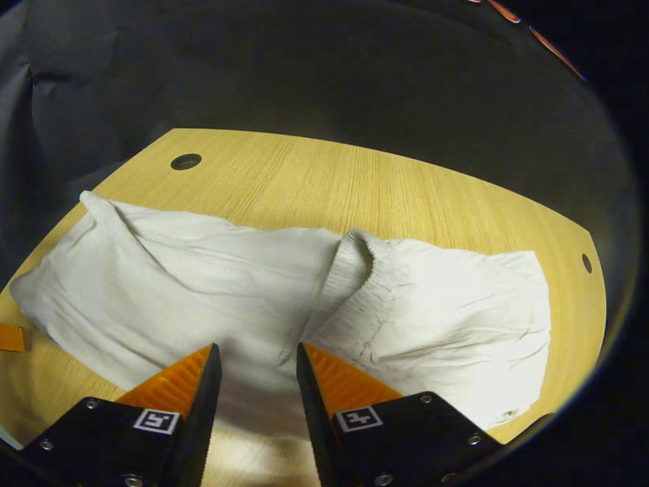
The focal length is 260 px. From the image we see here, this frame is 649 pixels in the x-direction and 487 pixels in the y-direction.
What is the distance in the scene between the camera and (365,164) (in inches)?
13.85

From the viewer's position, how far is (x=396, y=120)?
1.091 ft

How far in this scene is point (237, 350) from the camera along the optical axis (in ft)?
0.546

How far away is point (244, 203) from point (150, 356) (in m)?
0.209

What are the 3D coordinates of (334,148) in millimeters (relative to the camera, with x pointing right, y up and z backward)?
(23, 164, -371)

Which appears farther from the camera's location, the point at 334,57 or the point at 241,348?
the point at 334,57

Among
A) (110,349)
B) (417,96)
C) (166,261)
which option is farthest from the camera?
(417,96)

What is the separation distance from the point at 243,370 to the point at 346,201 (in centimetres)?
23.0

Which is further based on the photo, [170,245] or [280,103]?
[280,103]

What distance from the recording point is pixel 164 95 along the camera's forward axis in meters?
0.302

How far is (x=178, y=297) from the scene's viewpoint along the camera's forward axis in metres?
0.183

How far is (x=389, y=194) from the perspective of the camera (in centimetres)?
31.7

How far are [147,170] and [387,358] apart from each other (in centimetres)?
41.2

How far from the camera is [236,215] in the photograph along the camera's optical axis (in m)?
0.266

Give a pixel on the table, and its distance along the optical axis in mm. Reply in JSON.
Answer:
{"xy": [379, 183], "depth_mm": 328}

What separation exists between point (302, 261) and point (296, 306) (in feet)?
0.147

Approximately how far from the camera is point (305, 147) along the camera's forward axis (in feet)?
1.197

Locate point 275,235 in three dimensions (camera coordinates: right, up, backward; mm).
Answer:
(-45, 8, -231)

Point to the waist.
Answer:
[352,282]
